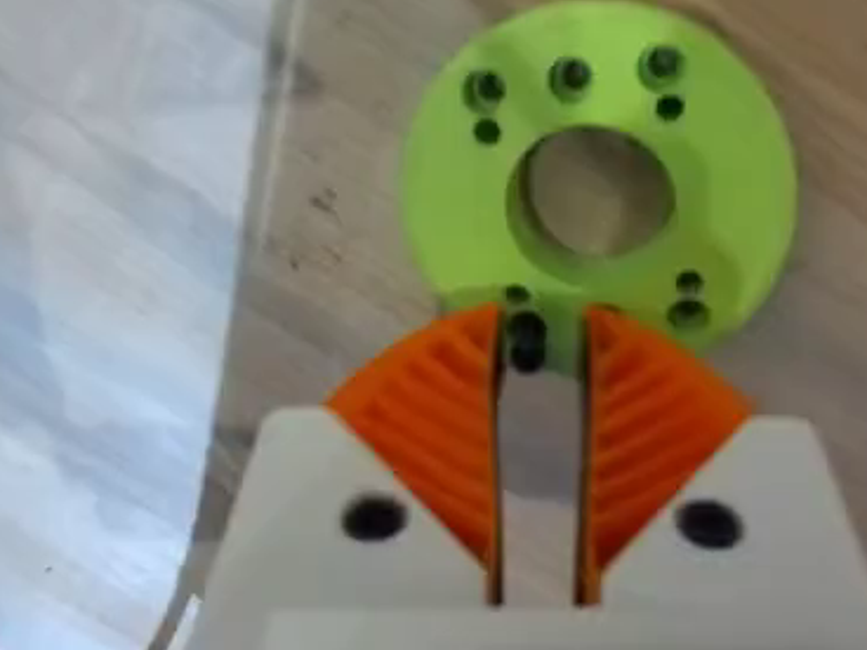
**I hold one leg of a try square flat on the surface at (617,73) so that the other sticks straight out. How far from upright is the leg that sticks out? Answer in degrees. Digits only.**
2

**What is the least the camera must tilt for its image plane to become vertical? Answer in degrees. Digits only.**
61

